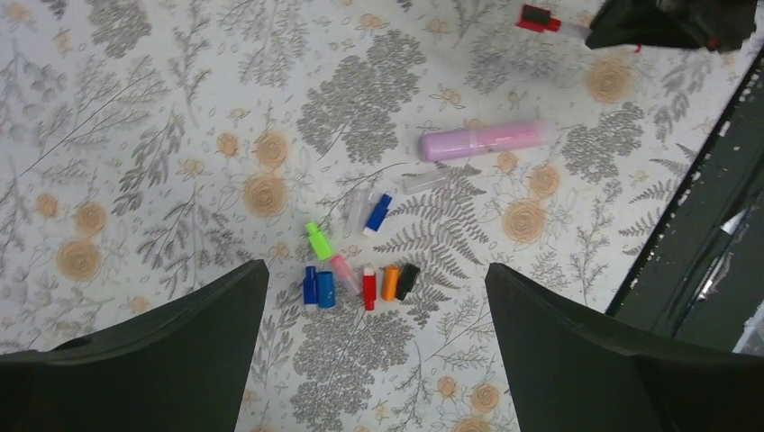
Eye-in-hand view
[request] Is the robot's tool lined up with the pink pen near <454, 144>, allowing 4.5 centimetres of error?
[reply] no
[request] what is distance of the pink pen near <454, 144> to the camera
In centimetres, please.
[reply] 33.0
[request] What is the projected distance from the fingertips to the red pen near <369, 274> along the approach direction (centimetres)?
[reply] 10.4
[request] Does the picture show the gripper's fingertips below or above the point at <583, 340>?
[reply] above
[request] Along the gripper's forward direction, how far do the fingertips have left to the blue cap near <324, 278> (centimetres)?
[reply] 10.0
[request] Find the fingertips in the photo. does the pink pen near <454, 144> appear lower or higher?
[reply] higher
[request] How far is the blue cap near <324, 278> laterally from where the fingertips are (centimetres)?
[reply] left: 5.0
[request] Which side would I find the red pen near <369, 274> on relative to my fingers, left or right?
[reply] left
